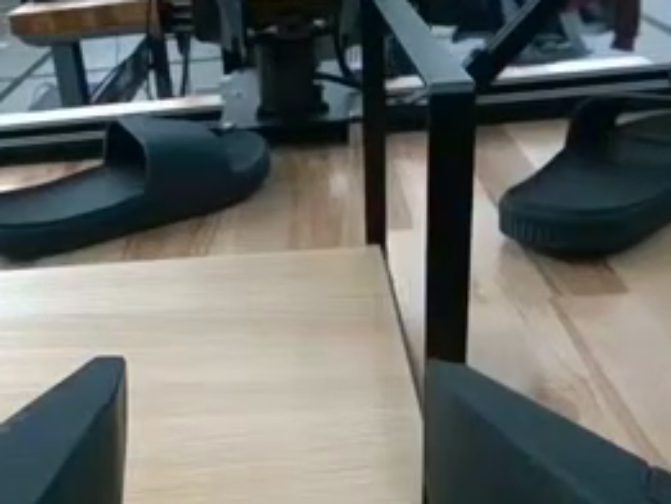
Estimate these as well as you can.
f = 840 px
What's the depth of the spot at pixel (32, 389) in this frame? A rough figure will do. The spot at pixel (32, 389) sits 14 inches from the camera.
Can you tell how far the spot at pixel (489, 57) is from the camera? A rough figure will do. The spot at pixel (489, 57) appears at a camera distance of 29 inches.
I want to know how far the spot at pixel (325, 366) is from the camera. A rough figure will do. The image puts the spot at pixel (325, 366) at a depth of 14 inches.
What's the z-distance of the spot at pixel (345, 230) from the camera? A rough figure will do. The depth of the spot at pixel (345, 230) is 23 inches.
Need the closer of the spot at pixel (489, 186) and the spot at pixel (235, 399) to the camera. Of the spot at pixel (489, 186) and the spot at pixel (235, 399), the shallower in depth is the spot at pixel (235, 399).
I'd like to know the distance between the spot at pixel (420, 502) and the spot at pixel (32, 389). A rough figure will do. A straight line from the spot at pixel (420, 502) to the spot at pixel (32, 389) would be 7 inches long.
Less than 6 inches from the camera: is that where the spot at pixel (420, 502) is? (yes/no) no
